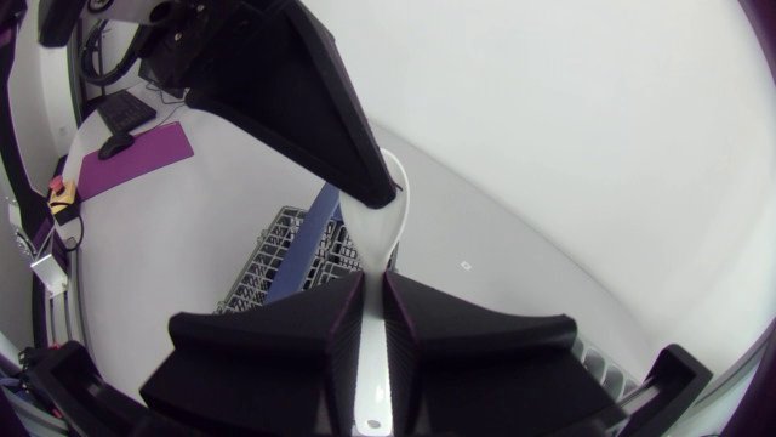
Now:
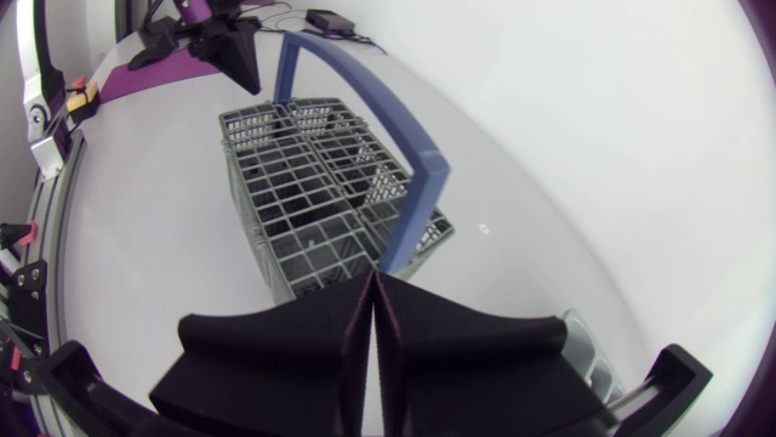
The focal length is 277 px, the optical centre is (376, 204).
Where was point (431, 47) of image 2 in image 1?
[385, 94]
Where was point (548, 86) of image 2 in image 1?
[502, 117]
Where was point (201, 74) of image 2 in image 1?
[178, 159]
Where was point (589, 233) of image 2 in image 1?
[561, 239]
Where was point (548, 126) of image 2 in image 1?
[507, 153]
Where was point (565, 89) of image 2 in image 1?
[518, 116]
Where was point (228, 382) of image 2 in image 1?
on the gripper
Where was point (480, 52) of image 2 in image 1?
[434, 93]
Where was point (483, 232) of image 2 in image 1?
[466, 269]
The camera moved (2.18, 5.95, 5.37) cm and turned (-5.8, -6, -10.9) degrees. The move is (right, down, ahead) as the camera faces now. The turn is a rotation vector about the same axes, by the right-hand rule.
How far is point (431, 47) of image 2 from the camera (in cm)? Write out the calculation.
In image 1: (385, 94)
Lens distortion: too large to triangulate
Depth ≈ 72.3 cm
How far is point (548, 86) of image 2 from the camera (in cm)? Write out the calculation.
In image 1: (502, 117)
Lens distortion: too large to triangulate
Depth ≈ 49.0 cm
